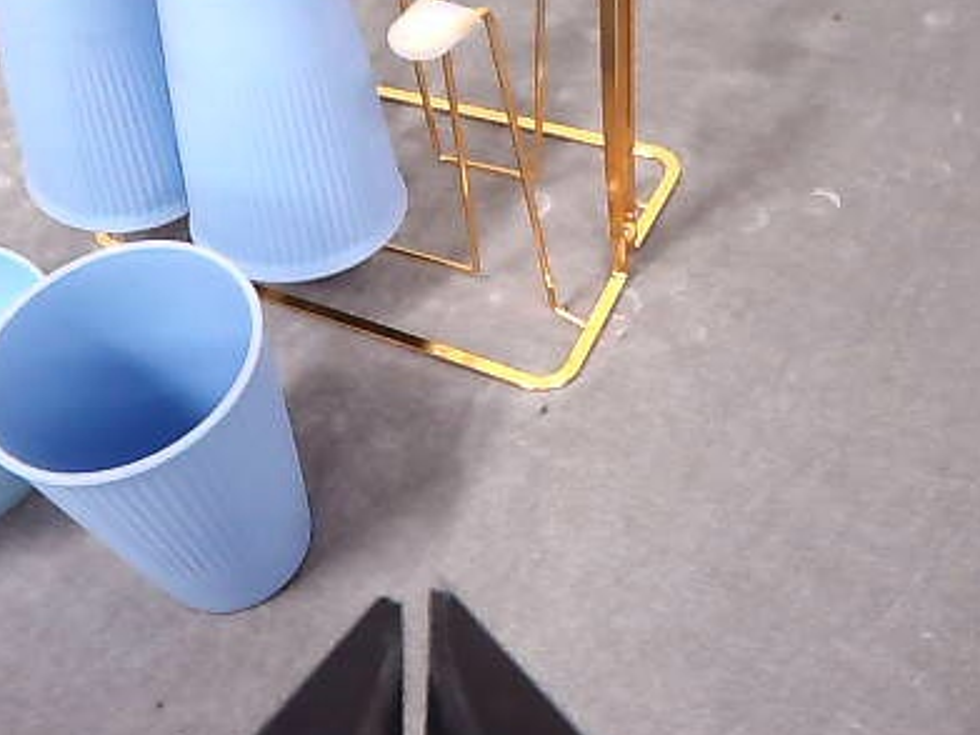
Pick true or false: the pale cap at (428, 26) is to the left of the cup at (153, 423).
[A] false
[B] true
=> [A]
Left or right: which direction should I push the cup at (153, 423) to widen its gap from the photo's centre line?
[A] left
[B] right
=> [A]
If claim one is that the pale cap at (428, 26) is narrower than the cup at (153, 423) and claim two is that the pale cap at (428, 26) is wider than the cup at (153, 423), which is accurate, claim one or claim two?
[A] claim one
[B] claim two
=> [A]
